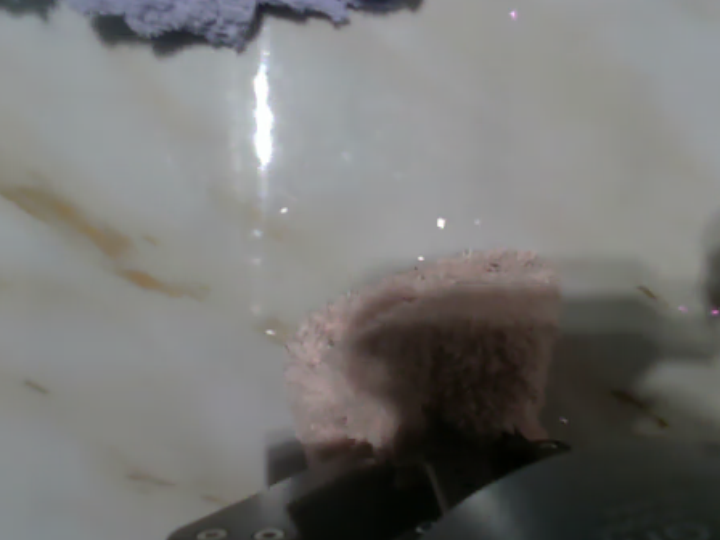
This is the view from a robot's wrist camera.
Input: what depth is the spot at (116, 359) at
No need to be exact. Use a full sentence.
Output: From the lens, the spot at (116, 359) is about 23 centimetres away.
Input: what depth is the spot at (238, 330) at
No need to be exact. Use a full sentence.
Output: From the lens, the spot at (238, 330) is about 23 centimetres away.
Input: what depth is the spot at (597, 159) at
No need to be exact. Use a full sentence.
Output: From the lens, the spot at (597, 159) is about 23 centimetres away.
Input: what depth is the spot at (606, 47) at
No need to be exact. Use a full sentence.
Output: From the lens, the spot at (606, 47) is about 23 centimetres away.
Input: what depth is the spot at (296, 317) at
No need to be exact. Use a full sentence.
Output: From the lens, the spot at (296, 317) is about 23 centimetres away.
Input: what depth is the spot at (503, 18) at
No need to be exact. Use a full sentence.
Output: From the lens, the spot at (503, 18) is about 22 centimetres away.
